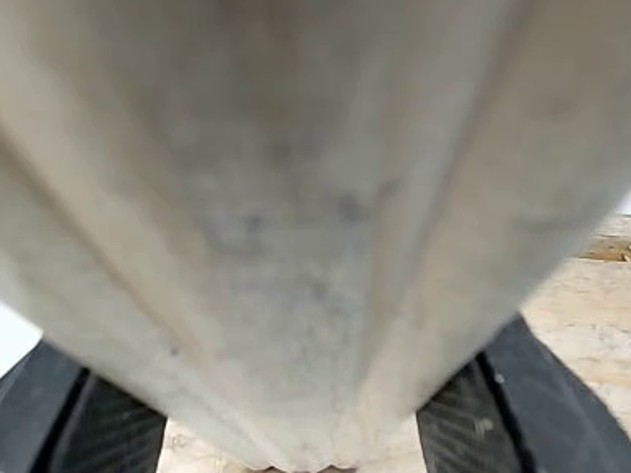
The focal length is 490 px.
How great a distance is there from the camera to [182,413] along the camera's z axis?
7.1 cm

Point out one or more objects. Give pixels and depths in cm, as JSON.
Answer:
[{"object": "board", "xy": [630, 360], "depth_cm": 12.8}, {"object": "leg", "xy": [274, 114], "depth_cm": 3.4}]

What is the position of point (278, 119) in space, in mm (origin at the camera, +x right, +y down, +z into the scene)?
(-3, -8, 35)

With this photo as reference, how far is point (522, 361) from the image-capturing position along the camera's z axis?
2.53 inches

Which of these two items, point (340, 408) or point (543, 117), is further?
point (340, 408)

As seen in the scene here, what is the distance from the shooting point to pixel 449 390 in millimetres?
70

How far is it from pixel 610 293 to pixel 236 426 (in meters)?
0.12

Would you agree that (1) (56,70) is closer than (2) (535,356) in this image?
Yes

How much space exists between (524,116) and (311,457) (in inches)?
2.90

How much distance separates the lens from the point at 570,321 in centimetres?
13.5

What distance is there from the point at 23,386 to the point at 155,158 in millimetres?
43

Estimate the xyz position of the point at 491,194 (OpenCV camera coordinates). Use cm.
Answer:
(1.5, -0.3, 4.1)

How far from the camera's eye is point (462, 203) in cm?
4.2

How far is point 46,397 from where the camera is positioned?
60 millimetres

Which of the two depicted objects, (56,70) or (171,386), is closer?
(56,70)

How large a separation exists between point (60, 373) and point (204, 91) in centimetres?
4.7

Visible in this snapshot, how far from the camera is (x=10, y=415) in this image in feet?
0.19

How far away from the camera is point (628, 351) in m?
0.13
